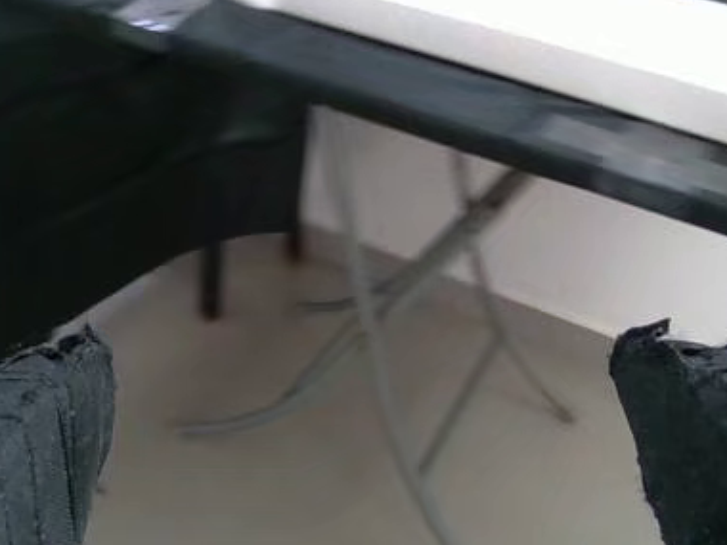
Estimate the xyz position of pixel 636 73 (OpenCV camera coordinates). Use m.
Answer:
(0.212, -0.156, 0.623)

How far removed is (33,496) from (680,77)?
630mm

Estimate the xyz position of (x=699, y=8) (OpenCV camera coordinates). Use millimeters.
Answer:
(362, -287, 865)

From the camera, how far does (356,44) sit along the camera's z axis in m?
0.668

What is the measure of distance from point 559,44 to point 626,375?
1.919 feet

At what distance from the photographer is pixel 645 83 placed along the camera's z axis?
2.040ft

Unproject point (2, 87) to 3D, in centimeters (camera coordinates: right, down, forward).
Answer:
(-40.6, -20.9, 82.9)

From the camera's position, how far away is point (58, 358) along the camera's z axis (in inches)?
3.50

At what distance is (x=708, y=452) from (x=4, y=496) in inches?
2.81

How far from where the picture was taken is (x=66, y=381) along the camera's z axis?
0.275ft

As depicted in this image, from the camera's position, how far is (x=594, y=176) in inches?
20.85

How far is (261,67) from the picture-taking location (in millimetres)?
594

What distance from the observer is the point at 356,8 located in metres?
0.696

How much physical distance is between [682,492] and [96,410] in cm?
7.1

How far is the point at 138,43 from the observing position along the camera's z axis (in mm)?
638

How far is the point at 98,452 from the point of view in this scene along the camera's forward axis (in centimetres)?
9.6
